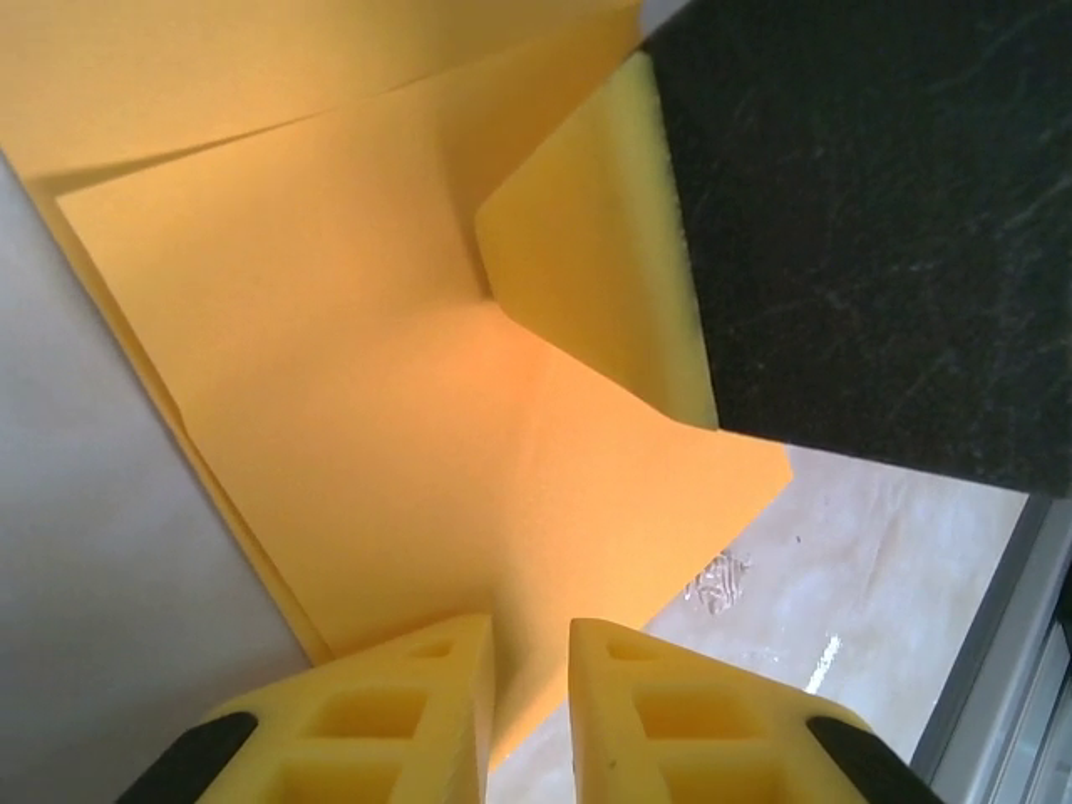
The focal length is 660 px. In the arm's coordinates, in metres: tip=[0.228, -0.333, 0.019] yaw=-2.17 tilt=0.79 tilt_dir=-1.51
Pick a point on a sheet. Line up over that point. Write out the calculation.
Sheet: pixel (387, 419)
Going straight down, the gripper lands at: (510, 638)
Error right in the picture ≈ -0.020 m
Error up in the picture ≈ 0.033 m
Picture right, in the arm's axes = (cos(yaw), sin(yaw)) = (cos(-2.17), sin(-2.17)) = (-0.564, -0.826)
Picture up, in the arm's axes = (-sin(yaw), cos(yaw)) = (0.826, -0.564)
Move = error right × picture right + error up × picture up = -0.020 × (-0.564, -0.826) + 0.033 × (0.826, -0.564) = (0.039, -0.002) m
Goal = tip + move = (0.228, -0.333) + (0.039, -0.002) = (0.267, -0.335) m
Distance to move = √(0.039² + (-0.002)²) = 0.039 m
Lined up before the move (within 0.02 m)? 0.039 ≥ 0.02, so no
